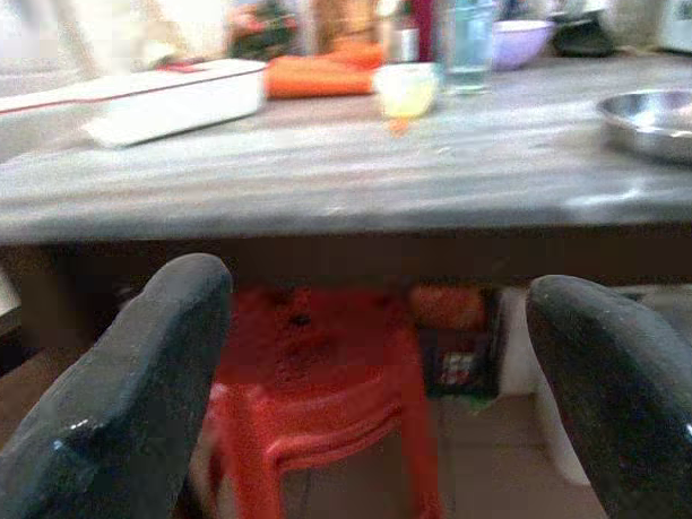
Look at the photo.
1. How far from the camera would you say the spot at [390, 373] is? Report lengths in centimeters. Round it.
Its depth is about 60 cm.
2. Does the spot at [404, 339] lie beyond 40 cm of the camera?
yep
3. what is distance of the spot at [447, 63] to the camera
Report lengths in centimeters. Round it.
It's roughly 60 cm from the lens.
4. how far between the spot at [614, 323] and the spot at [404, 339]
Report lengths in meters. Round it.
0.55 m or so.
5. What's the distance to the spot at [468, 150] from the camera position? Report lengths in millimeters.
About 410 mm from the camera.
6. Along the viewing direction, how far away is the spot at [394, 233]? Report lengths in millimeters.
I'd estimate 329 mm.
